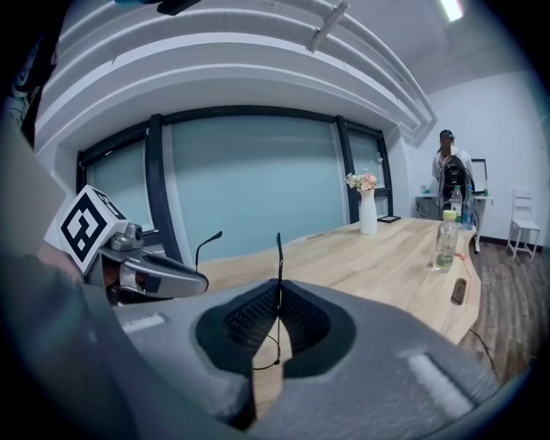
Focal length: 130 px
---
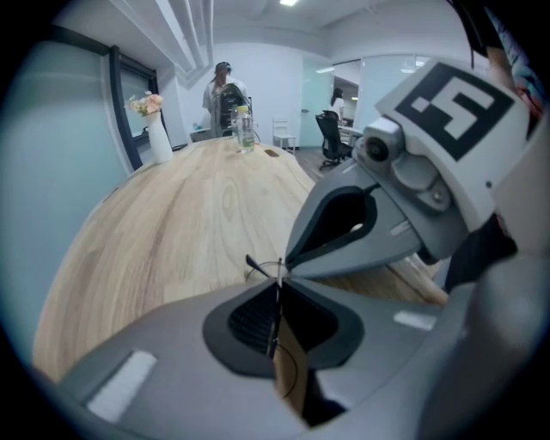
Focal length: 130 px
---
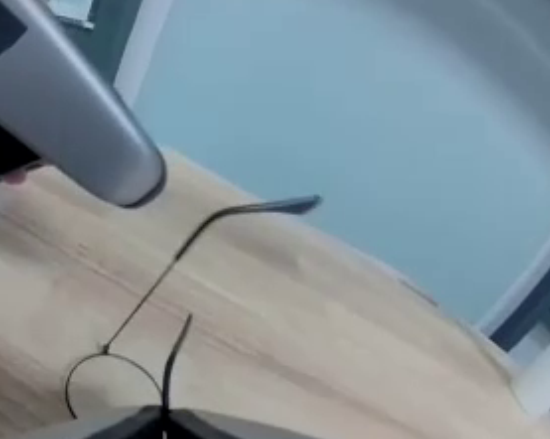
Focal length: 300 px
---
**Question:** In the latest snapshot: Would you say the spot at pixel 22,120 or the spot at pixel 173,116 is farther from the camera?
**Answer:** the spot at pixel 173,116

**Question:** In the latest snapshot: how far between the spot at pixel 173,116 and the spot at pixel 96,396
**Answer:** 0.91 m

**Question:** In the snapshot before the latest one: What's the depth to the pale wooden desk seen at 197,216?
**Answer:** 0.20 m

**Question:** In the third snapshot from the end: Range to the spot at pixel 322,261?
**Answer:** 0.47 m

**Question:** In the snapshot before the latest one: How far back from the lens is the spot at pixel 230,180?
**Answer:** 0.29 m

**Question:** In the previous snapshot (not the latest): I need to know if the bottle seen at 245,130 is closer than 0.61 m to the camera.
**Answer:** yes

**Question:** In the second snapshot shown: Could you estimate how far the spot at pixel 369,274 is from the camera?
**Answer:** 0.12 m

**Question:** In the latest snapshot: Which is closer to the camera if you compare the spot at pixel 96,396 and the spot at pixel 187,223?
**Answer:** the spot at pixel 96,396

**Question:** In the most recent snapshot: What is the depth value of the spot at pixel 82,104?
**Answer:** 0.07 m

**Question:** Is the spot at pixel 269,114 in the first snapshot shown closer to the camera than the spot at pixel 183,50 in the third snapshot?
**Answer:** no

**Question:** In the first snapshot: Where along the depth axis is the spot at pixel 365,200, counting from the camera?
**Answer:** 0.61 m

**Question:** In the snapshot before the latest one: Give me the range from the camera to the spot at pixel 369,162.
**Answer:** 0.08 m

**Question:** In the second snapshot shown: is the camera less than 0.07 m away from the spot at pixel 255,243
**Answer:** no

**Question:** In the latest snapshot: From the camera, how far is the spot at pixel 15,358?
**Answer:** 0.10 m

